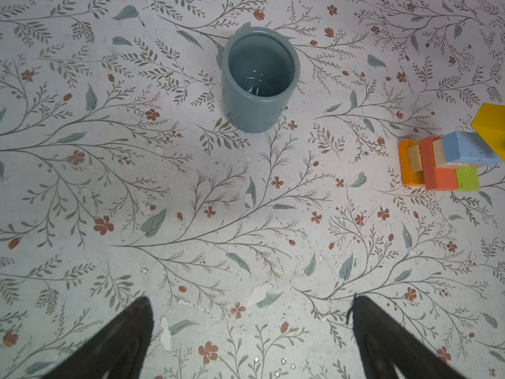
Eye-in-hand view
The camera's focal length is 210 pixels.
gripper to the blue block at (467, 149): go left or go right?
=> Right
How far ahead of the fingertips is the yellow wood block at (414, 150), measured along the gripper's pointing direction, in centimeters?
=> 20 centimeters
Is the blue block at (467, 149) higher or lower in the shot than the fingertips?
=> Higher
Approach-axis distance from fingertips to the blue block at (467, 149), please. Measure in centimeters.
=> 15 centimeters
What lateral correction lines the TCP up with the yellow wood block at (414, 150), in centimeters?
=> Right 21 centimeters
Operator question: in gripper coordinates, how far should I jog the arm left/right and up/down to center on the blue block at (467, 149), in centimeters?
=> Right 23 centimeters, then up 2 centimeters
